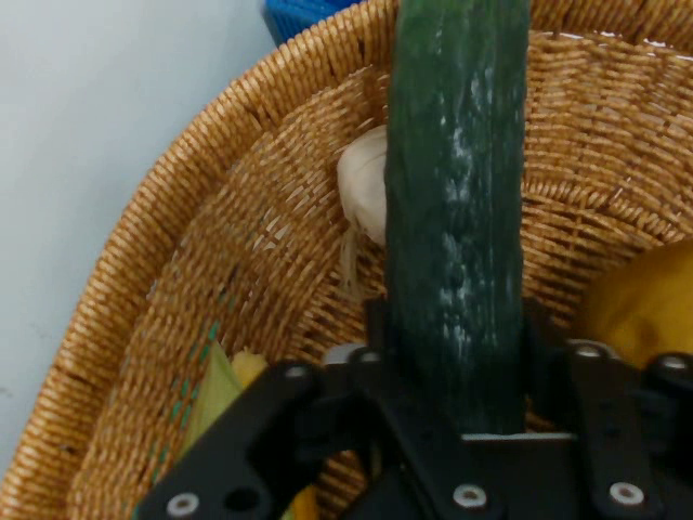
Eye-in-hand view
What's the distance from my viewpoint to point (675, 367)? Answer: about 14.2 cm
What's the range from the camera to the dark green cucumber at (458, 217)? Answer: about 15.9 cm
Work out how far point (94, 25) is from the camera's viewpoint. Answer: about 33.5 cm
How far from the camera would you say point (118, 442) is? Answer: about 21.0 cm
Guess how far point (378, 21) is from the lens. Answer: about 20.3 cm
